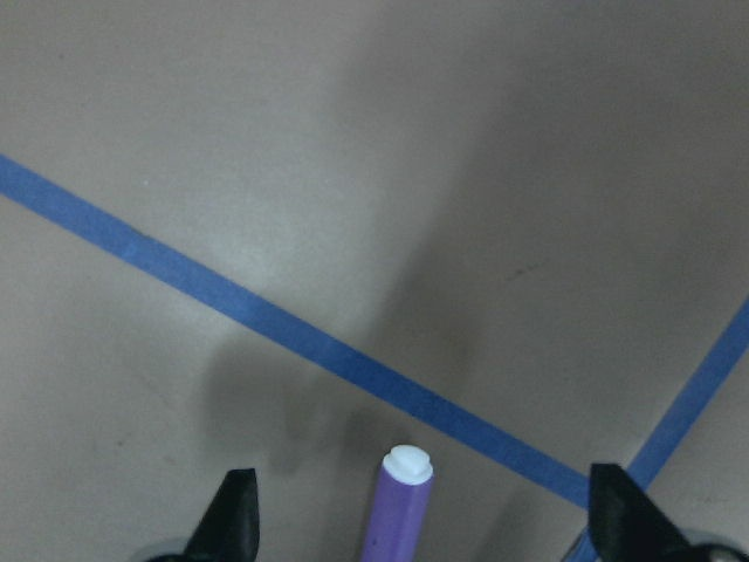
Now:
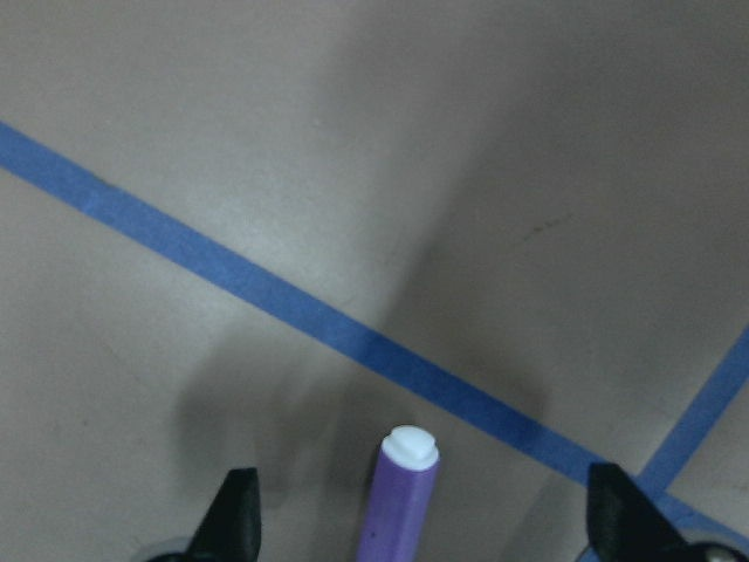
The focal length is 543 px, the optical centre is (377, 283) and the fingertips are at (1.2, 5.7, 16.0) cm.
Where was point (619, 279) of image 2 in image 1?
[593, 315]
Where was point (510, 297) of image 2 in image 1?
[495, 332]
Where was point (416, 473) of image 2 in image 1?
[413, 487]
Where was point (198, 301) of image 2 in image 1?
[221, 336]
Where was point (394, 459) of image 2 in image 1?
[394, 475]
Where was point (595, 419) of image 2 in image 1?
[572, 439]
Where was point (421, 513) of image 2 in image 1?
[418, 523]
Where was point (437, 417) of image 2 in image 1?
[431, 436]
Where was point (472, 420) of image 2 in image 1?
[462, 439]
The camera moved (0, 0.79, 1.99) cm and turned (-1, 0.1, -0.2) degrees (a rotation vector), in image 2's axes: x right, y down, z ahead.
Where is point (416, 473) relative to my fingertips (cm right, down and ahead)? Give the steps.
Same point in image 1: (413, 487)
Lens distortion: small
Corrected for the turn = (413, 487) rotated by (1, -0.1, 0.2) degrees = (411, 476)
Disparity in x = 411 - 416 = -5 px, too small to triangulate
Depth by eye ~ 14.0 cm
Right of the camera = (x - centre x) * depth / focal length = (416 - 377) * 14.0 / 543 = 1.0 cm
Down from the camera = (y - centre y) * depth / focal length = (473 - 283) * 14.0 / 543 = 4.9 cm
From the fingertips = (right, down, depth) - fingertips = (1.0, 4.9, 14.0) - (1.2, 5.7, 16.0) = (-0.2, -0.8, -2.0) cm
Between the fingers? maybe
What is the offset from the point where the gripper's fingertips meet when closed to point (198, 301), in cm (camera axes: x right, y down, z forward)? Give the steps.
Same point in image 1: (221, 336)
Lens distortion: small
Corrected for the turn = (221, 336) rotated by (1, -0.1, 0.2) degrees = (220, 326)
Disparity in y = 326 - 301 = 25 px
Pixels from centre = 326 - 283 = 43 px
Depth = (focal length * move down - pixels from centre * move ahead) / disparity = (543 * 0.79 - 43 * 1.99) / 25 = (428.97 - 85.57) / 25 = 343.4 / 25 = 13.7 cm
Right of the camera = (x - centre x) * depth / focal length = (198 - 377) * 13.7 / 543 = -4.5 cm
Down from the camera = (y - centre y) * depth / focal length = (301 - 283) * 13.7 / 543 = 0.5 cm
From the fingertips = (right, down, depth) - fingertips = (-4.5, 0.5, 13.7) - (1.2, 5.7, 16.0) = (-5.7, -5.2, -2.3) cm
Between the fingers? no
